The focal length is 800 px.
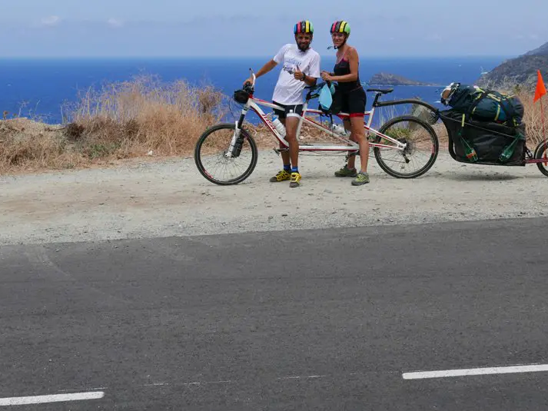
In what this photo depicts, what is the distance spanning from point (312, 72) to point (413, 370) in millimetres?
5865

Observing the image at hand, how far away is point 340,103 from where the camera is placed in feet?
33.5

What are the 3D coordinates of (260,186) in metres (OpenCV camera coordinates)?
(-0.18, -0.25, 10.50)

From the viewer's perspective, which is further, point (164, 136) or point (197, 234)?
point (164, 136)

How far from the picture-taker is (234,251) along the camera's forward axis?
7430 millimetres

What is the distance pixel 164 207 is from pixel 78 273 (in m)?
2.65

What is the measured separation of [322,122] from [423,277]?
4461 mm

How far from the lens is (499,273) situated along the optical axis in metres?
6.62

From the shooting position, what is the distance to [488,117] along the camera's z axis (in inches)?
403

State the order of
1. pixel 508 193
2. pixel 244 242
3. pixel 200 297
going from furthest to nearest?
pixel 508 193
pixel 244 242
pixel 200 297

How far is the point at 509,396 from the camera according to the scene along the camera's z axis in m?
4.54

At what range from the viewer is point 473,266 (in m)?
6.85

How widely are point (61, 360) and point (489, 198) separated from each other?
5967mm

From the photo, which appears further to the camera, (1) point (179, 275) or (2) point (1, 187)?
(2) point (1, 187)

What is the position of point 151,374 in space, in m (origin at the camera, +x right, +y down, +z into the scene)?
(-0.75, 1.03, 4.84)

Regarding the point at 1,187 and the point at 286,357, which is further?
the point at 1,187

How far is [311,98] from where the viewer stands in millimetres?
10257

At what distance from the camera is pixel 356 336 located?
211 inches

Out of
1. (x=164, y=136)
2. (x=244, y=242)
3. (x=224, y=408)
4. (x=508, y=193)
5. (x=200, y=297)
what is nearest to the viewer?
(x=224, y=408)

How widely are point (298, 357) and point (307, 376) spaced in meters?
0.28

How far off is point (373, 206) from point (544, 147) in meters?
2.81

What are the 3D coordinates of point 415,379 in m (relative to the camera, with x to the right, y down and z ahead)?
(0.84, 1.03, 4.74)

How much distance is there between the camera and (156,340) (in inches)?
210
